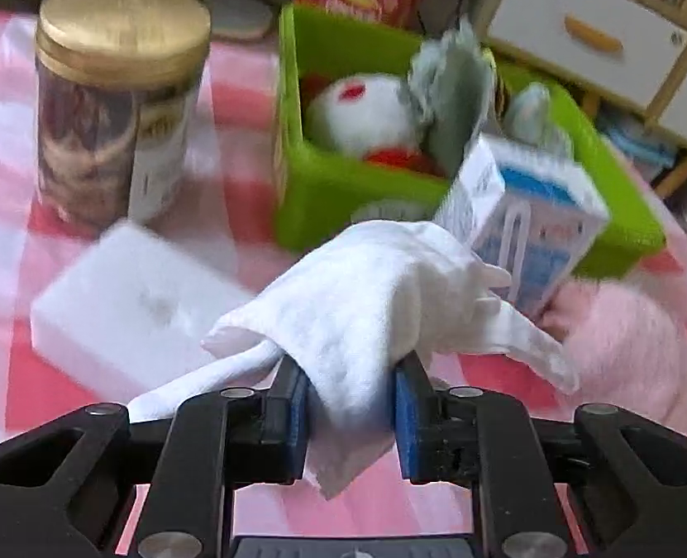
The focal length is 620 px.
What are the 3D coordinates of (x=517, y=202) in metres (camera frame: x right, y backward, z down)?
(0.075, -0.258, -0.032)

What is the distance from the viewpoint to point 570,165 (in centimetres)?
29.0

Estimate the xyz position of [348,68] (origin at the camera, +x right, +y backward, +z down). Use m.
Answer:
(0.003, -0.457, -0.161)

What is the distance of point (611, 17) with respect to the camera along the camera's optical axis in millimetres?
969

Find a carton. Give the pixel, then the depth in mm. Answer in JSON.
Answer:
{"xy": [532, 228], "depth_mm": 271}

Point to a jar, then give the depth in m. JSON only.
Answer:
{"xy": [120, 105], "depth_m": 0.246}

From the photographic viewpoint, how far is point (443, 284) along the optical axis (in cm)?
16.0

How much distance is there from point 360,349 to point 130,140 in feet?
0.582

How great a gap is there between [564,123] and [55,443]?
18.80 inches

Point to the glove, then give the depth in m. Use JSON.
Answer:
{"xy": [374, 302], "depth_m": 0.141}

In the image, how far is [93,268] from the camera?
0.802 feet

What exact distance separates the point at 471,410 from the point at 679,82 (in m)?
1.177

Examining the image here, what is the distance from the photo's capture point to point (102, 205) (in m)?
0.282

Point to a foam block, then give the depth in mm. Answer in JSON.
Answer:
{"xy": [124, 312], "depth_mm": 237}

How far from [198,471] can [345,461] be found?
0.067 metres

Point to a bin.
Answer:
[629,211]

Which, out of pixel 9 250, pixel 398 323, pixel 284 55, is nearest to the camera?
pixel 398 323

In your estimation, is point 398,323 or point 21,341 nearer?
point 398,323

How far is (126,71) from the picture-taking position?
235mm

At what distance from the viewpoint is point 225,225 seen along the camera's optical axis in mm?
335

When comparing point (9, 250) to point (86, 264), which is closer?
point (86, 264)

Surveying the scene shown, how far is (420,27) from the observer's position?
4.068ft
